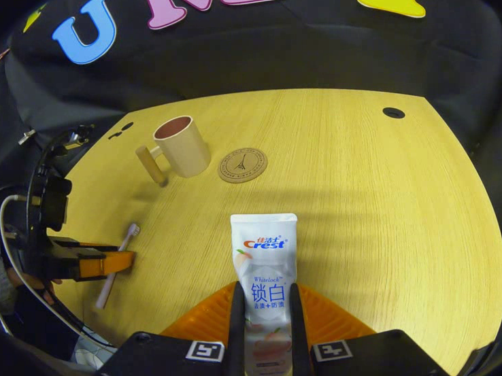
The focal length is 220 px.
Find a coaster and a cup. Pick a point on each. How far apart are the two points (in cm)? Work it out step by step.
Coaster: pixel (244, 163), depth ≈ 39.6 cm
Cup: pixel (177, 137), depth ≈ 33.8 cm
Difference in the image plane ≈ 11.8 cm
Depth difference = 39.6 − 33.8 = 5.8 cm
Straight-line distance = √(difference in the image plane² + depth difference²) = √(11.8² + 5.8²) = 13.1 cm
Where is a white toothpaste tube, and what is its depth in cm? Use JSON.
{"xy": [262, 232], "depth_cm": 13.7}
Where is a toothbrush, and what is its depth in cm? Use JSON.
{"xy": [132, 228], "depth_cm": 33.1}
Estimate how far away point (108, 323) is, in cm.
21.8
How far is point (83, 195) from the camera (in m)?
0.454
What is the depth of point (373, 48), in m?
0.383
